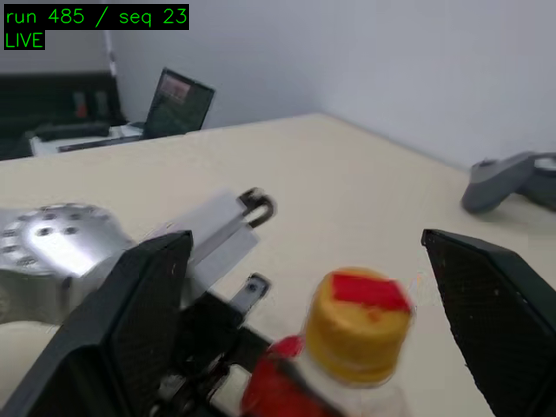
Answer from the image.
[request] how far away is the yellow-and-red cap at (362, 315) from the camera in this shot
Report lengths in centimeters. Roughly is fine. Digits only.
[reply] 9
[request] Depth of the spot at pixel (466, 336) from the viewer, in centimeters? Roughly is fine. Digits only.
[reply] 8
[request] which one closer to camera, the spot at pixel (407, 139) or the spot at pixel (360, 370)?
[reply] spot at pixel (360, 370)
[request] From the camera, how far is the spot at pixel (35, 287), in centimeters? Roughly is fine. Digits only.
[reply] 16
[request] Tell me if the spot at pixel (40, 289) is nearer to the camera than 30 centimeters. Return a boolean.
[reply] true
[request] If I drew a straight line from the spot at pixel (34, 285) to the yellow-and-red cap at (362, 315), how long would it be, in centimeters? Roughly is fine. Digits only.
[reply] 15
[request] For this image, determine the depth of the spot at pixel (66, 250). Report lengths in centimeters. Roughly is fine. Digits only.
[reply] 16
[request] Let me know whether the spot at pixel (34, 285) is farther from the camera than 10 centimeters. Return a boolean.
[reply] true
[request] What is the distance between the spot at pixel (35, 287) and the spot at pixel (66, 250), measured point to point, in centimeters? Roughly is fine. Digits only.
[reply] 2
